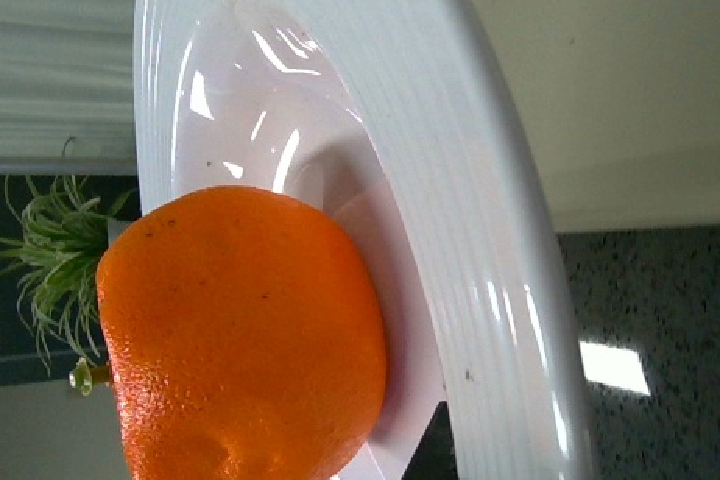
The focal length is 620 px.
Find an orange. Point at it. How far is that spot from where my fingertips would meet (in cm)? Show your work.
Where the fingertips would meet: pixel (460, 418), depth ~ 10.0 cm
Orange: pixel (243, 324), depth ~ 12.1 cm
Ahead = object depth - fingertip depth = 12.1 - 10.0 = 2.1 cm
Right of the fingertips ~ -4.1 cm
Down from the fingertips ~ -1.3 cm
Straight-line distance = sqrt(ahead**2 + right**2 + down**2) = sqrt(2.1**2 + (-4.1)**2 + (-1.3)**2) = 4.8 cm
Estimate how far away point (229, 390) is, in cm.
11.7
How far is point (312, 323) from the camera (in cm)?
12.7
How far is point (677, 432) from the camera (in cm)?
17.7
